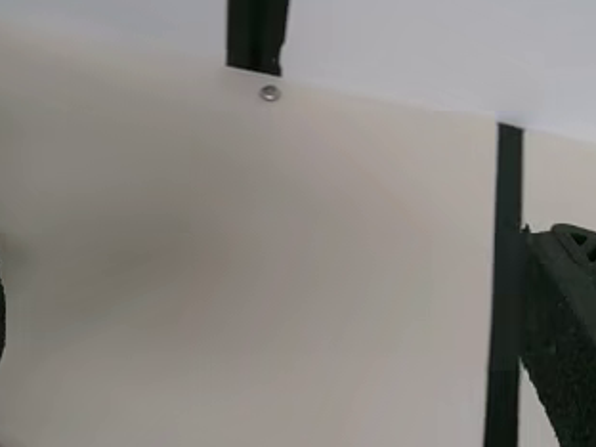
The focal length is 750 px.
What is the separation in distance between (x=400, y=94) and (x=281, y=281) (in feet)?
0.556

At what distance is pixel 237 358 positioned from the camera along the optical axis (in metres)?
0.404

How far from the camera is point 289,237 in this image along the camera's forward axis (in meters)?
0.450

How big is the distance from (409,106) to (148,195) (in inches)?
7.52

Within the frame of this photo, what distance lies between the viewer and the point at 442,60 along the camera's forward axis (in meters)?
0.486

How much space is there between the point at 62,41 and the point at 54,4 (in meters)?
0.025

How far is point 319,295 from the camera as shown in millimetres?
430

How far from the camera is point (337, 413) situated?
392 millimetres

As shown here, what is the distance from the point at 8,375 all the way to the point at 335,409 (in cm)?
16.8

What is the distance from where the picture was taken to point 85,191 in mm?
454

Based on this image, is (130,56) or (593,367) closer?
(593,367)

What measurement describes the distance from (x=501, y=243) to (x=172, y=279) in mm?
200

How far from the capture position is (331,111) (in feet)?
1.675

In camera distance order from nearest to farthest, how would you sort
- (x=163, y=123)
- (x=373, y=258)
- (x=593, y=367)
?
1. (x=593, y=367)
2. (x=373, y=258)
3. (x=163, y=123)

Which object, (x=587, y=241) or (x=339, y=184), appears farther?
(x=339, y=184)

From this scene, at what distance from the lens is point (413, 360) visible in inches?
16.25

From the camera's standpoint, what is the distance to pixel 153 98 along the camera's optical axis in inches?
19.75

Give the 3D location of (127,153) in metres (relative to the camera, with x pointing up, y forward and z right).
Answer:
(0.044, 0.473, -0.107)

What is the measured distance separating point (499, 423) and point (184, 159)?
0.243 m

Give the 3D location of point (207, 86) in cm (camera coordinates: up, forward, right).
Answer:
(9.3, 51.2, -6.2)

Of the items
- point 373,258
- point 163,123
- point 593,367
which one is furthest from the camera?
point 163,123

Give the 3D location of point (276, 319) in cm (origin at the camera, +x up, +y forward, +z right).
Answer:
(-5.3, 41.8, -1.2)

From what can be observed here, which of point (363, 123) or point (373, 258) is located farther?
point (363, 123)
